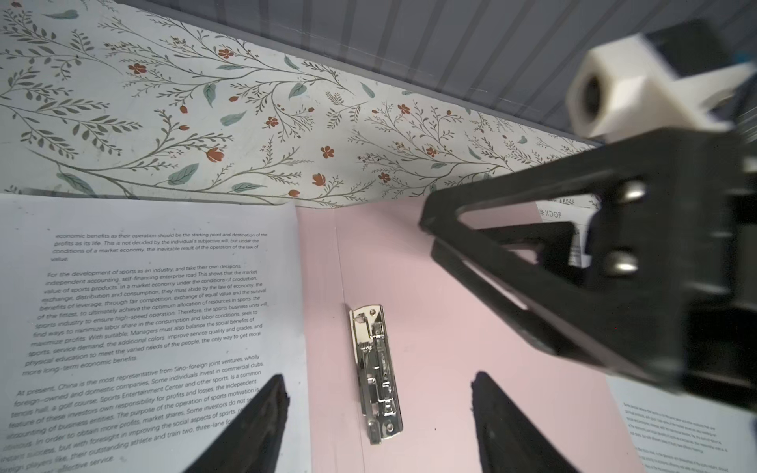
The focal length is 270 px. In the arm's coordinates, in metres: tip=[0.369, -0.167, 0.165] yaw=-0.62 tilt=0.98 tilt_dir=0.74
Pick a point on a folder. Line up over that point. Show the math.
Folder: pixel (450, 327)
Spot straight below the gripper: (323, 388)
Offset right in the image ≈ 0.125 m
Offset up in the image ≈ 0.051 m
Image right, in the arm's axes = (cos(yaw), sin(yaw)) = (cos(-0.62), sin(-0.62)) = (0.814, -0.581)
Image up, in the arm's axes = (-sin(yaw), cos(yaw)) = (0.581, 0.814)
Move = offset right × image right + offset up × image up = 0.125 × (0.814, -0.581) + 0.051 × (0.581, 0.814) = (0.131, -0.031) m
Goal = tip + move = (0.369, -0.167) + (0.131, -0.031) = (0.500, -0.198) m
Distance to move = √(0.131² + (-0.031)²) = 0.135 m
Lined up before moving (within 0.02 m)? 0.135 ≥ 0.02, so no
